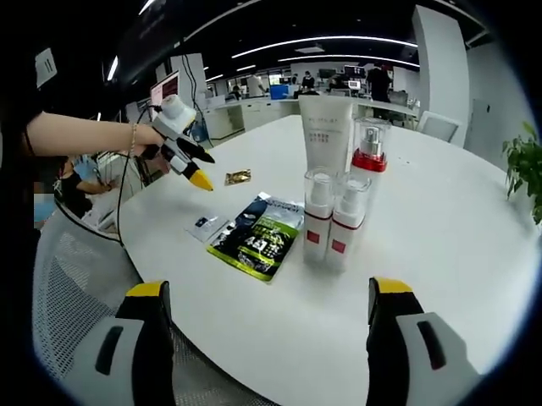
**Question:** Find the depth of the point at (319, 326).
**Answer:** 5.9 inches

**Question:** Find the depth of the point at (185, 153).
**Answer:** 13.5 inches

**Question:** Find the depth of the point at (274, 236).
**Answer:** 10.3 inches

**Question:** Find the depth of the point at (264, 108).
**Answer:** 100.4 inches

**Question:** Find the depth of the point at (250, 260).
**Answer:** 9.2 inches

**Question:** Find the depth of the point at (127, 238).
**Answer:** 12.0 inches

